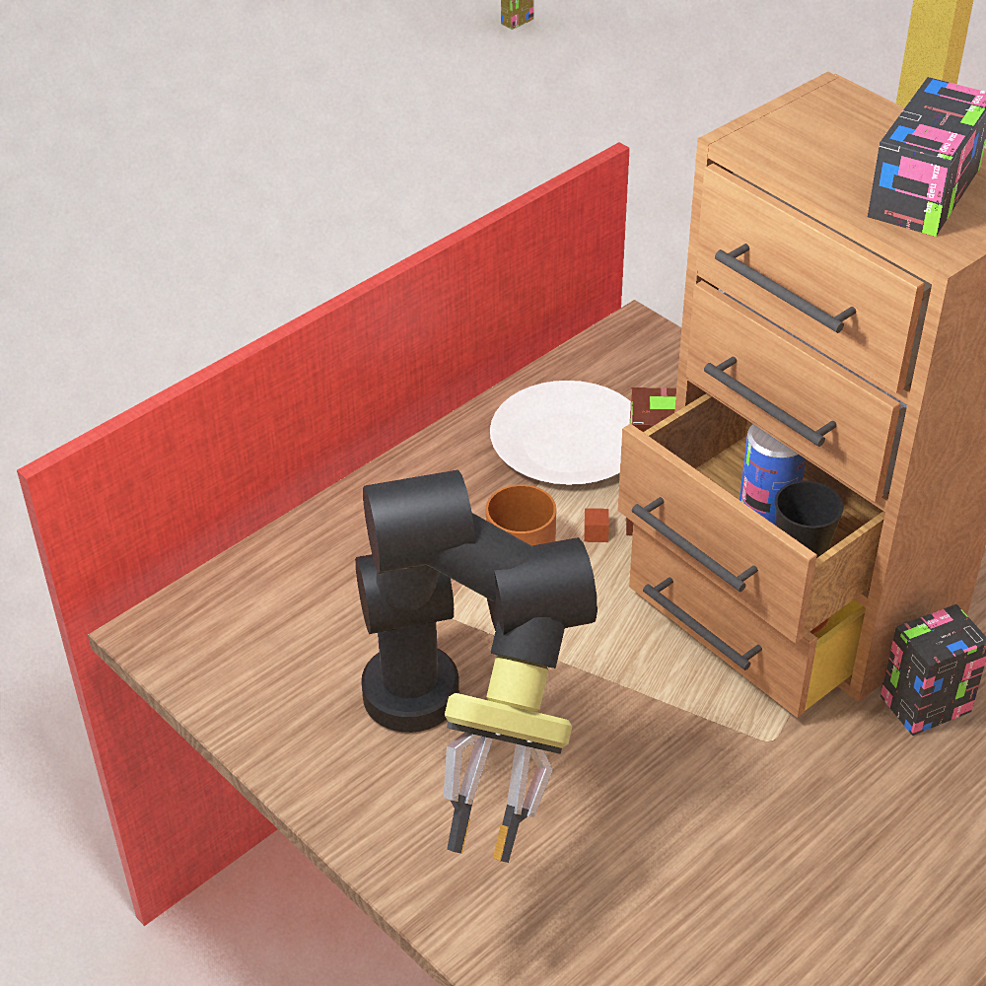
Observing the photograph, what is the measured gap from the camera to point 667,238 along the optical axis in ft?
12.290

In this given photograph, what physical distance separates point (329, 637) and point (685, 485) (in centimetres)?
48.2

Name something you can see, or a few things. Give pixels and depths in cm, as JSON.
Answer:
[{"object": "plate", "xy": [562, 431], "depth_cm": 230.1}, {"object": "box", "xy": [929, 157], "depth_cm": 155.8}]

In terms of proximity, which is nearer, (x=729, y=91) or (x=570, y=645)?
(x=570, y=645)

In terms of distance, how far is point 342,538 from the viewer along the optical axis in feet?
7.103

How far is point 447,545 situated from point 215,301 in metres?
2.106

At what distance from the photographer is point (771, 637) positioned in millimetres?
1895

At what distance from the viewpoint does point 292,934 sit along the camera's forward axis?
2.502 meters

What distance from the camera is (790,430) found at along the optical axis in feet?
5.954

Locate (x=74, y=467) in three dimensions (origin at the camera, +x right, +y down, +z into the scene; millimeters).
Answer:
(-469, -28, 1948)

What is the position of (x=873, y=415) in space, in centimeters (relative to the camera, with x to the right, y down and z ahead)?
(37.3, -7.6, 170.5)

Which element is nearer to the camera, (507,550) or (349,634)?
(507,550)

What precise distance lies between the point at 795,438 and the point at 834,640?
0.237 m

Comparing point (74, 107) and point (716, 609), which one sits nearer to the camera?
point (716, 609)

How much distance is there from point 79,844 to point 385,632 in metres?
0.980

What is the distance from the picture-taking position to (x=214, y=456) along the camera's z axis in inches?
82.81

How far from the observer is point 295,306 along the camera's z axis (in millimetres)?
3582

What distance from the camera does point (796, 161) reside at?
170.1cm
